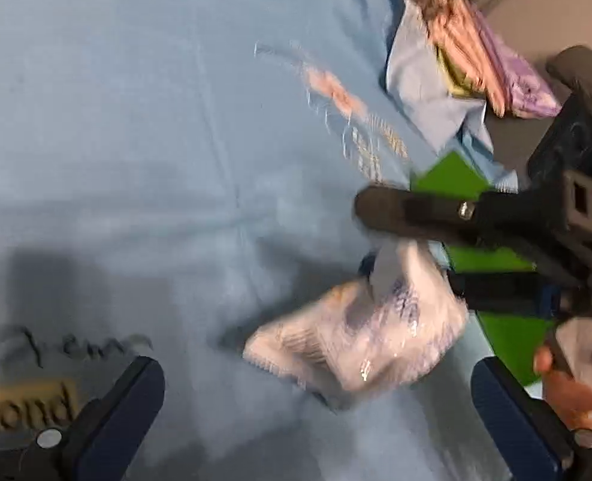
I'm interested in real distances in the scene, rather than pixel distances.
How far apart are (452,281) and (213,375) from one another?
0.142m

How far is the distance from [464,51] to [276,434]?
89.1 centimetres

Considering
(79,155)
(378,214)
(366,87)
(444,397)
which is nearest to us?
(378,214)

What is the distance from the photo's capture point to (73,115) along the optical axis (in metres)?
0.165

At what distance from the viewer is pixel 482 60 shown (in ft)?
2.446

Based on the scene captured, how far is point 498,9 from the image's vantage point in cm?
118.0

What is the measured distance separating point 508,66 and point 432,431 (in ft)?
3.157

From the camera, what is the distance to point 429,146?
687 millimetres

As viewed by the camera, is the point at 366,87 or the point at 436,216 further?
the point at 366,87

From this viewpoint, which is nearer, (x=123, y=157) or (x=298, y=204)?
(x=123, y=157)

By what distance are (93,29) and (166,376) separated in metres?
0.255

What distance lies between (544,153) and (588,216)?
128 millimetres

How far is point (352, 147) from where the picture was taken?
1.241 ft

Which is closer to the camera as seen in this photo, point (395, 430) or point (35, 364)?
point (35, 364)

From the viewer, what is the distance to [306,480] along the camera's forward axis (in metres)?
0.126

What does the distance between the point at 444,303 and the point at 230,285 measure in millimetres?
96

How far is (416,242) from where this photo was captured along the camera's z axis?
0.130 meters

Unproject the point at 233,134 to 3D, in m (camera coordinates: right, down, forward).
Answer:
(-0.044, -0.075, 0.251)

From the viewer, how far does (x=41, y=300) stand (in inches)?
4.27

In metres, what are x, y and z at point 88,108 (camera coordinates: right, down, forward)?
(-0.118, -0.075, 0.175)

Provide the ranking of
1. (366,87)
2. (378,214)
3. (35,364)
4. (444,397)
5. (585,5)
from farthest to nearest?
1. (585,5)
2. (366,87)
3. (444,397)
4. (378,214)
5. (35,364)

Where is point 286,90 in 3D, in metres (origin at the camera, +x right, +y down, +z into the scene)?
(-0.011, -0.158, 0.366)

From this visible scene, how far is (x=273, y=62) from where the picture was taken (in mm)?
395
